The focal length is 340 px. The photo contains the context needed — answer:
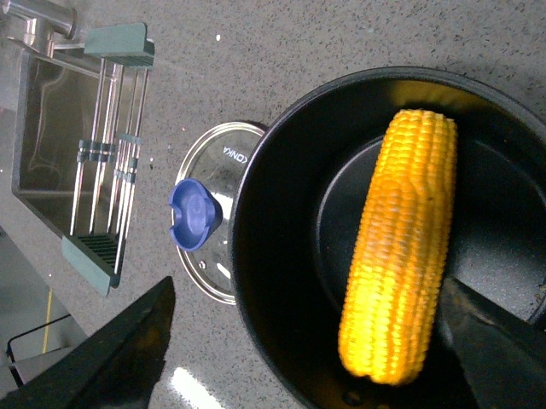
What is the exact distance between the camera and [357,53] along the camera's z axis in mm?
241

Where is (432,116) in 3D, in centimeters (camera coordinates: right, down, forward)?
(8.0, -4.7, 17.1)

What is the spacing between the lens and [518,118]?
0.111 meters

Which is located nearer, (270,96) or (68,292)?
(270,96)

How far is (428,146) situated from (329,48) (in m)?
0.129

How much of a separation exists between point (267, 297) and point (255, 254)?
0.029 meters

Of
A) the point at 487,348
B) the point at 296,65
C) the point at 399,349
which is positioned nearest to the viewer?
the point at 487,348

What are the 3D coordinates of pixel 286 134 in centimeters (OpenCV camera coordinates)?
(0.7, -4.1, 18.9)

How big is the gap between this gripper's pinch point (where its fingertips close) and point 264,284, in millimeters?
122

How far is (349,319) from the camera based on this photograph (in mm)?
189

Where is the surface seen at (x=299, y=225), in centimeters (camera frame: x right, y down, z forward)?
(1.9, 1.2, 24.8)

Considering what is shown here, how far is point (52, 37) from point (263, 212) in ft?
1.963

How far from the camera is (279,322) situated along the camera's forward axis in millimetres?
212

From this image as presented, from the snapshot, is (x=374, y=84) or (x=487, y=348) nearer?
(x=487, y=348)

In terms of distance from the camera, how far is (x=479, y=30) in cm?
18.9

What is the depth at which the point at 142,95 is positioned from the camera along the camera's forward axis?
439mm

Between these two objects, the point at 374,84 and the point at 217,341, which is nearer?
the point at 374,84

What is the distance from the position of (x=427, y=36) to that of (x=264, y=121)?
0.141 m

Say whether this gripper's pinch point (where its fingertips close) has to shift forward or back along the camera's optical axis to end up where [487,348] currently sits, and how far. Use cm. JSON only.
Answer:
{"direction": "back", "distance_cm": 1.9}

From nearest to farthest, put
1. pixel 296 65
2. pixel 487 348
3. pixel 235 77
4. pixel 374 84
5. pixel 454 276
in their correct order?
pixel 487 348 → pixel 374 84 → pixel 454 276 → pixel 296 65 → pixel 235 77

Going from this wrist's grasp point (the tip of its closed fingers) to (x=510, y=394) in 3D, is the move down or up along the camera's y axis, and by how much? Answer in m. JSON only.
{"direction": "down", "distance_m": 0.020}

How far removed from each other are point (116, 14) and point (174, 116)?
0.720 feet

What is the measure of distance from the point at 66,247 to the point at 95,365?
1.989 ft

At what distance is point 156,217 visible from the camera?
16.21 inches

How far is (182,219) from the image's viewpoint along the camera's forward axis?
29.4 cm

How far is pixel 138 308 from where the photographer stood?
0.087 meters

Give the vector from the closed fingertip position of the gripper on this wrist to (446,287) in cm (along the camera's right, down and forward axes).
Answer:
(4.4, 0.1, 0.0)
